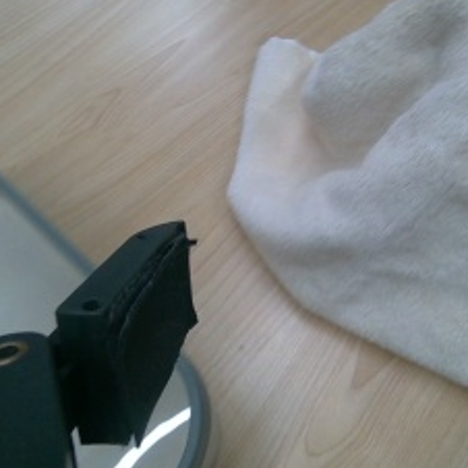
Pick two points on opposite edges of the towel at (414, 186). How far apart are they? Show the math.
Actual size ≈ 19.3 cm
Endpoints: (382, 12), (450, 377)
Size in pixels = √((450 - 382)² + (377 - 12)²) = 371 px
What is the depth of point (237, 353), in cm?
26.4
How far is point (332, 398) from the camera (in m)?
0.251
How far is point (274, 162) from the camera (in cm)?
32.2
